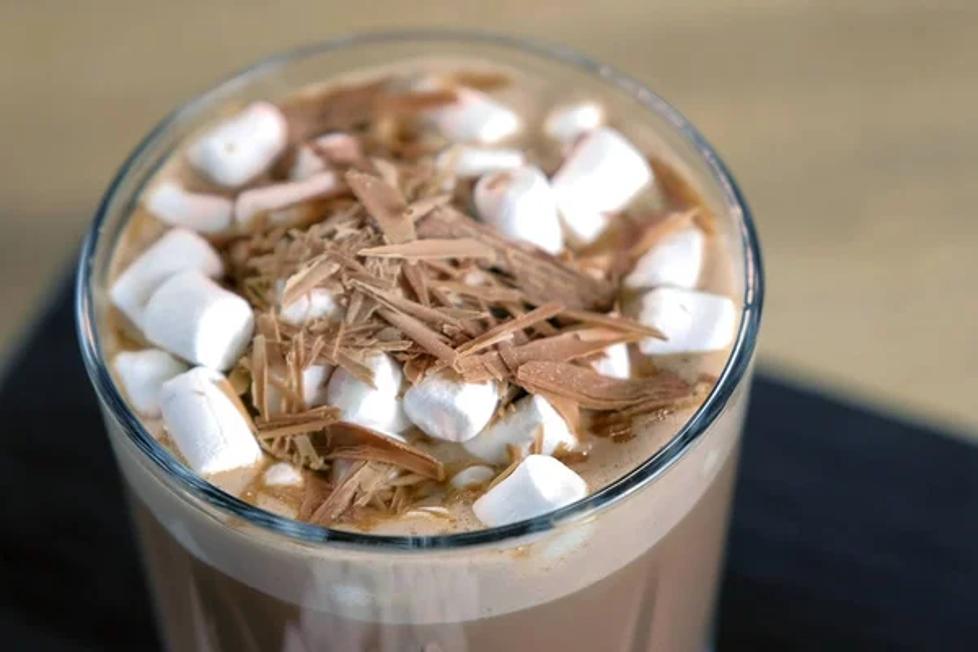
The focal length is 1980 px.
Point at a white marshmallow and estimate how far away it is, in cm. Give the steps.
Location: (599, 181)
Endpoints: (571, 232), (623, 136)
Size in the image = √((623 - 571)² + (232 - 136)²) = 109 px
Real size ≈ 1.3 cm
Depth = focal length × real size / size in the image = 1980 × 1.3 / 109 = 23.6 cm
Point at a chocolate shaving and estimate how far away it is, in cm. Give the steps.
Location: (524, 263)
Endpoints: (426, 215), (610, 305)
Size in the image = √((610 - 426)² + (305 - 215)²) = 205 px
Real size ≈ 2.3 cm
Depth = focal length × real size / size in the image = 1980 × 2.3 / 205 = 22.2 cm
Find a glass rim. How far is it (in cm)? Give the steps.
Location: (457, 538)
Endpoints: (80, 343), (760, 279)
Size in the image = √((760 - 80)² + (343 - 279)²) = 683 px
Real size ≈ 7.2 cm
Depth = focal length × real size / size in the image = 1980 × 7.2 / 683 = 20.9 cm
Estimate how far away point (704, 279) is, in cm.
23.0
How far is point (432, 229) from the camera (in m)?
0.223
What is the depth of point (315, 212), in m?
0.231
